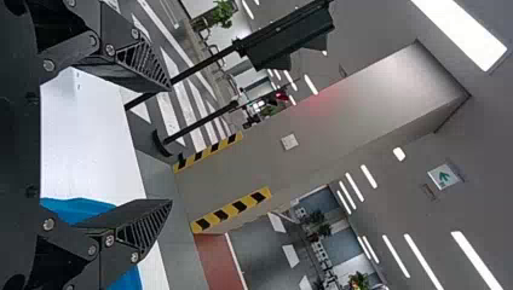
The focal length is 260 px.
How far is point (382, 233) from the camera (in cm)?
783.9
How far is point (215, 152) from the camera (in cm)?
260.6
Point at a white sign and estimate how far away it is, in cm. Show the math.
Location: (444, 178)
Opposite edges: (434, 181), (453, 172)
Size in the image = √((453 - 434)² + (181 - 172)²) = 21 px
Physical size ≈ 22.7 cm
Depth = focal length · physical size / size in the image = 260 · 22.7 / 21 = 281.0 cm
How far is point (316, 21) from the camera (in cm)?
203.2
